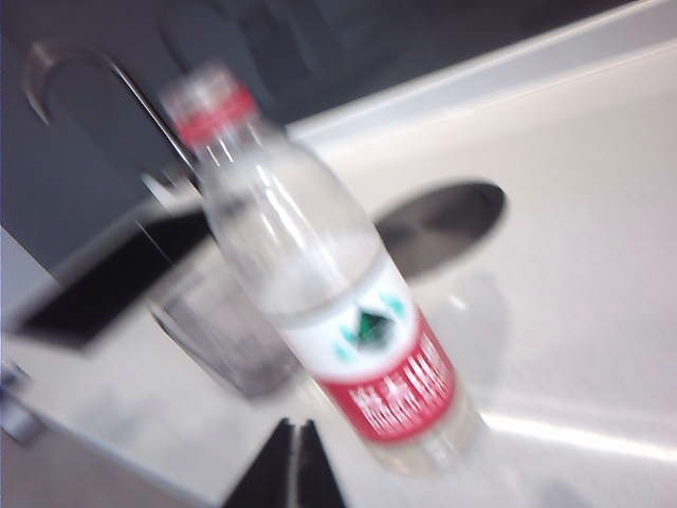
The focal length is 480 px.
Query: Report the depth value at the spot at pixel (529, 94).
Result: The spot at pixel (529, 94) sits 24.0 inches from the camera.
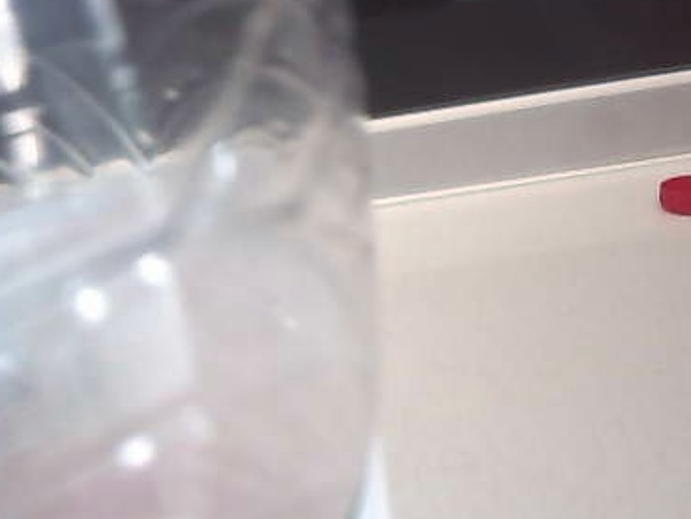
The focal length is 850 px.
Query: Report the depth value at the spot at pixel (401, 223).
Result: The spot at pixel (401, 223) sits 22.6 inches from the camera.
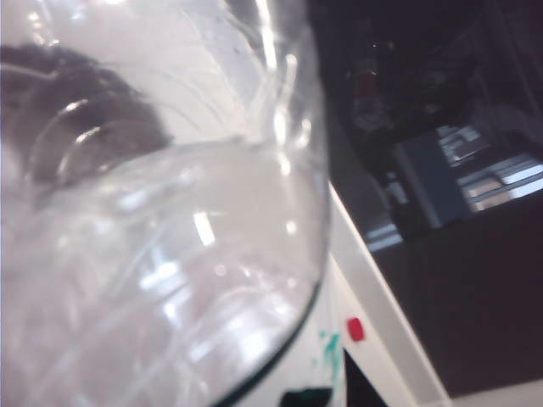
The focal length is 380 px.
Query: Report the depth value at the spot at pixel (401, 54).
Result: The spot at pixel (401, 54) sits 19.6 inches from the camera.
